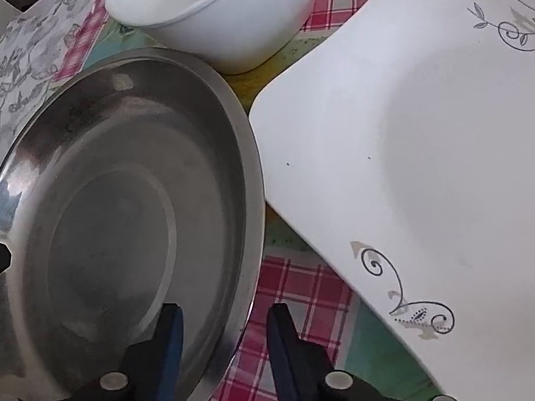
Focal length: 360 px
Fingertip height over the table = 0.02 meters
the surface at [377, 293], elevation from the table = 0.02 meters
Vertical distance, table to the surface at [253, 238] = 0.03 meters
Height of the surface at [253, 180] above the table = 0.03 meters
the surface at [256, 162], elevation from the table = 0.03 meters
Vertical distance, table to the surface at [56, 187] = 0.00 meters
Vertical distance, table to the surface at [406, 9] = 0.02 meters
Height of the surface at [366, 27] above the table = 0.02 meters
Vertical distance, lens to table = 0.14 meters
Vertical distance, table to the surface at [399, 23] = 0.02 meters
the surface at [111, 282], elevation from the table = 0.00 meters
